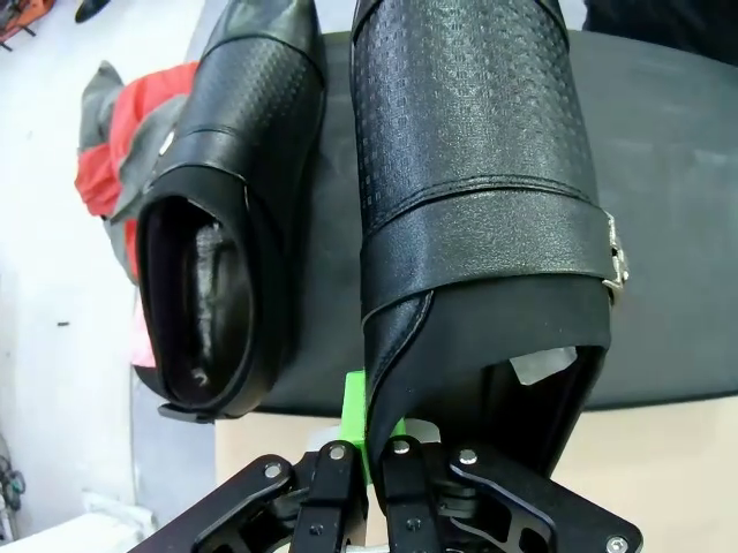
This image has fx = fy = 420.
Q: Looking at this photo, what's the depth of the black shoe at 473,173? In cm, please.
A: Seen from the camera, the black shoe at 473,173 lies at a depth of 9.2 cm.
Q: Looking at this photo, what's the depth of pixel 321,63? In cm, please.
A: Seen from the camera, pixel 321,63 lies at a depth of 22.1 cm.
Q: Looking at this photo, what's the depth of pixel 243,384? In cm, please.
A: Seen from the camera, pixel 243,384 lies at a depth of 18.9 cm.
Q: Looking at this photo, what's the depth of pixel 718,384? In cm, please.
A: Seen from the camera, pixel 718,384 lies at a depth of 22.8 cm.
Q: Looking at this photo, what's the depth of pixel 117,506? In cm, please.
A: Seen from the camera, pixel 117,506 lies at a depth of 126.9 cm.
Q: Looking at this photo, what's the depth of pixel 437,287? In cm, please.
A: Seen from the camera, pixel 437,287 lies at a depth of 9.0 cm.
